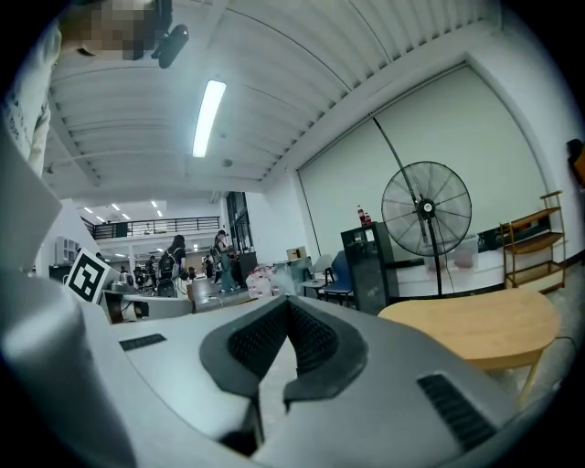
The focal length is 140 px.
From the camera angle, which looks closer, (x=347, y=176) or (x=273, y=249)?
(x=347, y=176)

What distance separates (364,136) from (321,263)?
210.1 cm

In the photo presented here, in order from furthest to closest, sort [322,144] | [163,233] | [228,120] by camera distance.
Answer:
[163,233], [322,144], [228,120]

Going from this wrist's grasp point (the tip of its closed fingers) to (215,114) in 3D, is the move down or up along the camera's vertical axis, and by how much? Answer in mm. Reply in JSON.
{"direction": "up", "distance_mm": 1327}

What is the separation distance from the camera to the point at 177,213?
563.3cm

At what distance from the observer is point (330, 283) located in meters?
1.803

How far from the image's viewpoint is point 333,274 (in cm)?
190.3

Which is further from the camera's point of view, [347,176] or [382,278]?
[347,176]

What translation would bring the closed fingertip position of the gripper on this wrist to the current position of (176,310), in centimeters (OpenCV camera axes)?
(-15.5, 6.1, 4.3)

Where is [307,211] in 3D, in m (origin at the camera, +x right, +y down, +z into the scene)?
(0.353, -0.391, 2.696)

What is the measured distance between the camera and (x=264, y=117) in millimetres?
1683

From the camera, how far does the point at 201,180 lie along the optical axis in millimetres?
2539

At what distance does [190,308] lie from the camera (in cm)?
16.7

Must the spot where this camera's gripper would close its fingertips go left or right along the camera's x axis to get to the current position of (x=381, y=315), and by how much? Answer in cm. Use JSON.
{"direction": "right", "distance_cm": 58.3}

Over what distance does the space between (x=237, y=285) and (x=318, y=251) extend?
2.199 m

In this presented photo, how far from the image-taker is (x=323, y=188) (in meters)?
2.392

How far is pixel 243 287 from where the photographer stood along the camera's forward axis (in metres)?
3.221

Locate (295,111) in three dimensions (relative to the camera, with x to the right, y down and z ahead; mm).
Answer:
(90, -1797, 1677)

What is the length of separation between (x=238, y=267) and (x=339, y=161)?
10.401 ft

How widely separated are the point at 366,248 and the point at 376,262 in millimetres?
159

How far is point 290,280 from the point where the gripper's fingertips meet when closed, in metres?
2.195

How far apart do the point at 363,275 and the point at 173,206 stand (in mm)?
7952

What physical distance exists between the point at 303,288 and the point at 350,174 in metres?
1.960

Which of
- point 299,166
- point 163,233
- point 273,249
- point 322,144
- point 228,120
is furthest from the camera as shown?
point 163,233

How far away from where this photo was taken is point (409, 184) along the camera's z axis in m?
0.917

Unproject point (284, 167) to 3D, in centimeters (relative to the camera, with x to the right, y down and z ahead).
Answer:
(-10.3, -132.5, 272.3)
